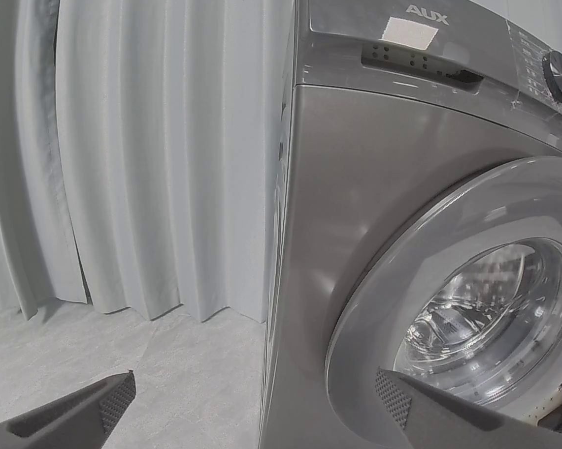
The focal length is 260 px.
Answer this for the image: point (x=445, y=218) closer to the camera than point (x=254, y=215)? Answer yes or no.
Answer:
Yes.
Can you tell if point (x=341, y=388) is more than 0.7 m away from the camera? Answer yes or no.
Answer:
No.
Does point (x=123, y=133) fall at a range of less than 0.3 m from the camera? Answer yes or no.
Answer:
No.
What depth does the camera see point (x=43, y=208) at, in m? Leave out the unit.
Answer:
0.675
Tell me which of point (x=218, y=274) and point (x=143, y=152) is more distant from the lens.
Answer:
point (x=218, y=274)
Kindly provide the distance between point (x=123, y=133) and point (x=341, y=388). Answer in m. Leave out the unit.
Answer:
0.800
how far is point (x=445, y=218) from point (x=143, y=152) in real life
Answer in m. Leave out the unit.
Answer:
0.780
